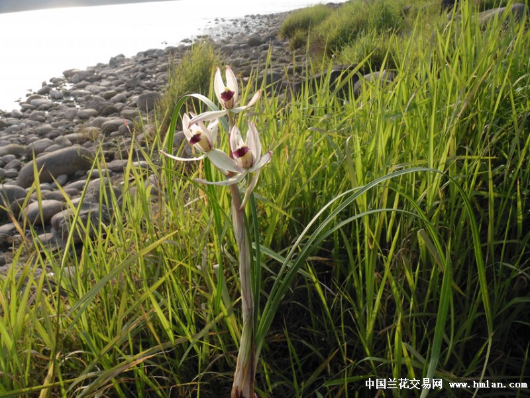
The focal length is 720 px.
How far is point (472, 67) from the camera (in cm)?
78.6
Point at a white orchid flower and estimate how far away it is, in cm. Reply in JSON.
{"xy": [242, 160], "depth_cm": 53.4}
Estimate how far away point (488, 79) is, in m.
0.765
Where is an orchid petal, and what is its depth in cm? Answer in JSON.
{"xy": [224, 182], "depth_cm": 52.4}
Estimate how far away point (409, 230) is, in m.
0.682
